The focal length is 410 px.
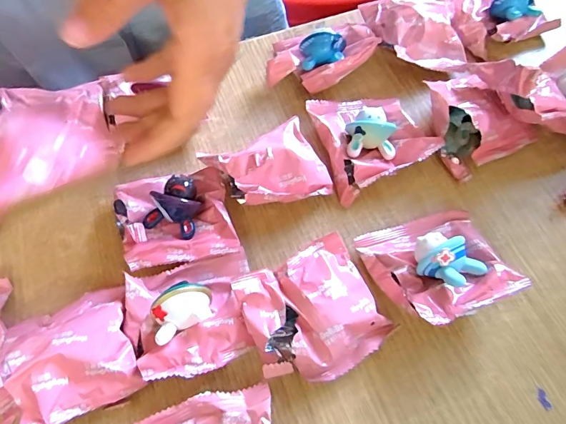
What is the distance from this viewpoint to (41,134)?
0.181m

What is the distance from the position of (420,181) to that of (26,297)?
10.59 inches

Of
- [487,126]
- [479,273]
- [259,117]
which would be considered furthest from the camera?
[259,117]

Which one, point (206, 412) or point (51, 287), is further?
point (51, 287)

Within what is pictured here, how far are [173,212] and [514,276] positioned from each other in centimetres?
20.3

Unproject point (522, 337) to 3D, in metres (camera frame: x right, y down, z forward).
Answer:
(0.143, 0.075, 0.242)

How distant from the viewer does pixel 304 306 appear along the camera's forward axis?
0.711 feet

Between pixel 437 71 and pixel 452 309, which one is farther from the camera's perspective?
pixel 437 71

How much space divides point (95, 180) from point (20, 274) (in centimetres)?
7.7

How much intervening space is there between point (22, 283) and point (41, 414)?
9.0cm

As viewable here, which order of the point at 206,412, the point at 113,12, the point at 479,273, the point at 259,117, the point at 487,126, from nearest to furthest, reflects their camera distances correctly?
the point at 113,12, the point at 206,412, the point at 479,273, the point at 487,126, the point at 259,117

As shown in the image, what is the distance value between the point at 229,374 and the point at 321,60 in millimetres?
227

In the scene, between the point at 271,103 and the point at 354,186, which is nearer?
the point at 354,186

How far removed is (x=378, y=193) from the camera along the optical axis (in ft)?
0.918

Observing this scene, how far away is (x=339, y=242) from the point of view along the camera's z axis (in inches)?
9.58

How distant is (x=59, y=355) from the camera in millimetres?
208

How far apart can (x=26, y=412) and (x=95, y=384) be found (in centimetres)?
3.4

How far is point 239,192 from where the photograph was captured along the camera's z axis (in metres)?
0.258

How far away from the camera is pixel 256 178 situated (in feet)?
0.853

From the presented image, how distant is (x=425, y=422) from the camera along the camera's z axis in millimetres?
222

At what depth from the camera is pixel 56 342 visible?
0.211 meters

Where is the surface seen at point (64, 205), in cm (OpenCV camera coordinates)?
(-15.0, -0.5, 27.8)

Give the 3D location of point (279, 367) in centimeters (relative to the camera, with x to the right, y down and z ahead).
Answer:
(-0.2, 8.1, 21.1)
